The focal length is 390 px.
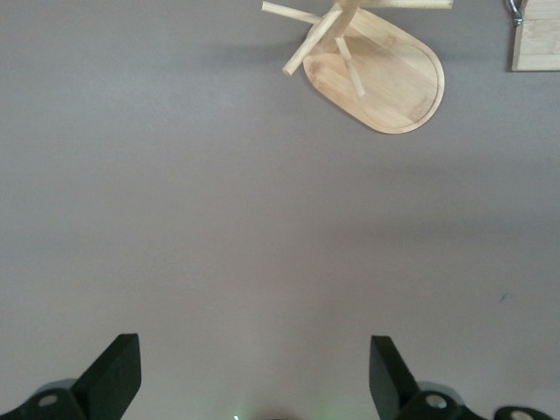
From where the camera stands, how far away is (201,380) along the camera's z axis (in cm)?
71.2

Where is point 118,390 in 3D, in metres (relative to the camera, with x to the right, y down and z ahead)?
(-0.055, 0.061, 0.131)

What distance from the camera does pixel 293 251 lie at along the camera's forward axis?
64.9 cm

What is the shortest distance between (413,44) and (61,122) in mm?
553

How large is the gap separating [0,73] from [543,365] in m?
1.022

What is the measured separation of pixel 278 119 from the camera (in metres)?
0.603

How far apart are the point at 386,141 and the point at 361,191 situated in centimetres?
8.7

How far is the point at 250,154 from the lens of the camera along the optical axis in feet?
2.024

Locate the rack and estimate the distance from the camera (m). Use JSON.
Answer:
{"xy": [377, 60], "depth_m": 0.568}

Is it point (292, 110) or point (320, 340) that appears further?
point (320, 340)

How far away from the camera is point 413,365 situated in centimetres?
68.5

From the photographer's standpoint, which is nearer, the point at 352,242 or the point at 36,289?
the point at 352,242

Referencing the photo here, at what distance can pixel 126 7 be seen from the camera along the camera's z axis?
0.577 m

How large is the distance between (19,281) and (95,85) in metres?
0.374

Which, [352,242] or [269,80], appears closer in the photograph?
[269,80]

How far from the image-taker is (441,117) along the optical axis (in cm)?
59.1

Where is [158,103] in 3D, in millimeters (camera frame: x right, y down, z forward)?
(-189, -166, 606)

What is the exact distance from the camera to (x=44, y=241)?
66.6 centimetres
